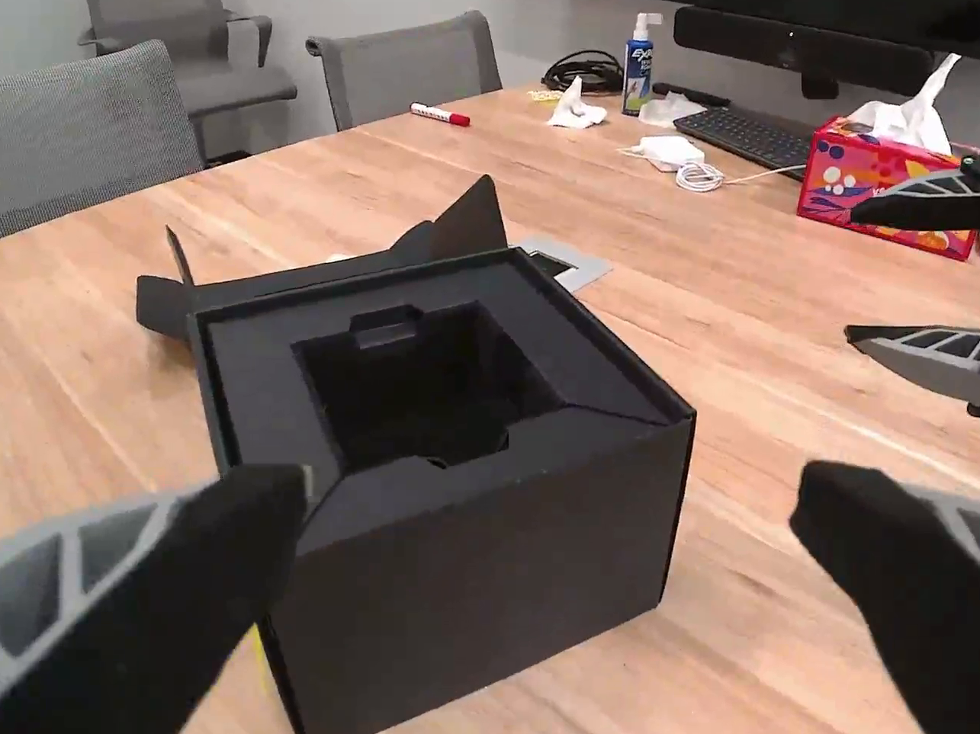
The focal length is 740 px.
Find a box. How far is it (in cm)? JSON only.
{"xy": [499, 458], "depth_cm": 35.2}
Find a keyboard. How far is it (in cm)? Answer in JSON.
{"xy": [784, 149], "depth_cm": 121.4}
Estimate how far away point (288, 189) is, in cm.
100.6
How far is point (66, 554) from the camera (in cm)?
7.1
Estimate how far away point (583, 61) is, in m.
1.625
